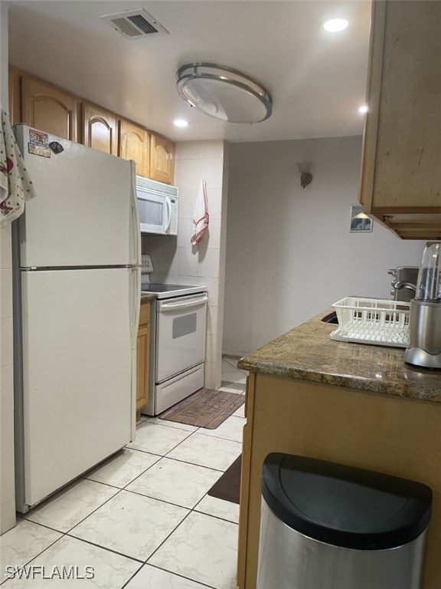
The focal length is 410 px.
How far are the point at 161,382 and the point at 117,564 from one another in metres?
1.55

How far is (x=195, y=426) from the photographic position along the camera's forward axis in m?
3.02

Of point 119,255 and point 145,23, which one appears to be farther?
point 119,255

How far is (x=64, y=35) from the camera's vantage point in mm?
1888

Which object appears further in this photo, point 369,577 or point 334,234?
point 334,234

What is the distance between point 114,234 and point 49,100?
90 cm

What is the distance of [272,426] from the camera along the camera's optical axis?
1.33m

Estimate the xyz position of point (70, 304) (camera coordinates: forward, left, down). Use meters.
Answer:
(2.02, 0.74, 0.05)

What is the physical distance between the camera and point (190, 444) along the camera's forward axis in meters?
2.72

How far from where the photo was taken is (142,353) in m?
2.99

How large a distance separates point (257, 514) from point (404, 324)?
40.4 inches

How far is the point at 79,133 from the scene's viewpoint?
2.61 m

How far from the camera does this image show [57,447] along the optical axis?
6.62ft

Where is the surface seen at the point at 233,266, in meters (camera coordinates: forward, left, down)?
(4.74, -0.15, -0.32)

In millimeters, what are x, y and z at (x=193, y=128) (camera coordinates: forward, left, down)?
(3234, 214, -1308)

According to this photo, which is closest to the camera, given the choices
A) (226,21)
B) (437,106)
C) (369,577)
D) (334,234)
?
(369,577)

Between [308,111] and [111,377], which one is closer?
[111,377]

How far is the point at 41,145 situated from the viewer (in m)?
1.79

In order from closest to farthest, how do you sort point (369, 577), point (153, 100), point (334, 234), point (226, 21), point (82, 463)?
point (369, 577) < point (226, 21) < point (82, 463) < point (153, 100) < point (334, 234)

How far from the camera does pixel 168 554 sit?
1.72 meters

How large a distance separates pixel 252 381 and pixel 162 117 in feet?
7.68

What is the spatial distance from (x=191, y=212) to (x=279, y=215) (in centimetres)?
117

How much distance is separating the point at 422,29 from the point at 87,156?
153 centimetres
